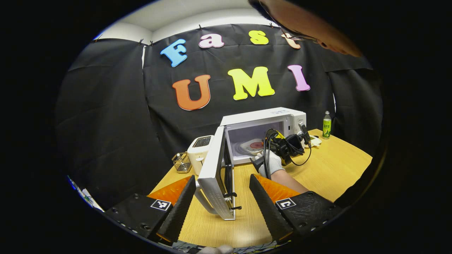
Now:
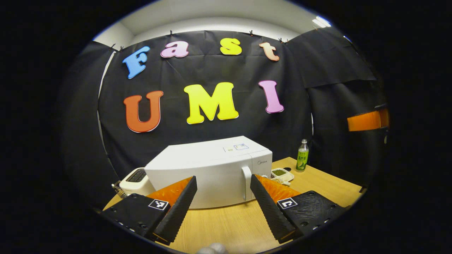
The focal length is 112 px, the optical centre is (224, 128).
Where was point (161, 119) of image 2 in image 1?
[211, 97]
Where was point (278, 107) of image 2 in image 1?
[305, 86]
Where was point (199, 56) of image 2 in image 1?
[234, 46]
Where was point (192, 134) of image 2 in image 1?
[238, 109]
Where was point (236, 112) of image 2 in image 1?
[273, 90]
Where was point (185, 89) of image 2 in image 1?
[228, 73]
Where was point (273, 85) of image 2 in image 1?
[300, 68]
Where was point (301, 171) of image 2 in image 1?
[326, 139]
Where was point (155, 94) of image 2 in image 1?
[203, 77]
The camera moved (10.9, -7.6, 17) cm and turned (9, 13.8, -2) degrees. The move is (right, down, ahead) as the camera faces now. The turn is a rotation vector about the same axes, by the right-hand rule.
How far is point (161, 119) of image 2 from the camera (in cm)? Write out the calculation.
Same point in image 1: (211, 97)
Lens distortion: too large to triangulate
Depth by eye ~ 61.8 cm
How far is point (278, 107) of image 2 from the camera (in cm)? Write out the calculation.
Same point in image 1: (305, 86)
Lens distortion: too large to triangulate
Depth by eye ~ 76.4 cm
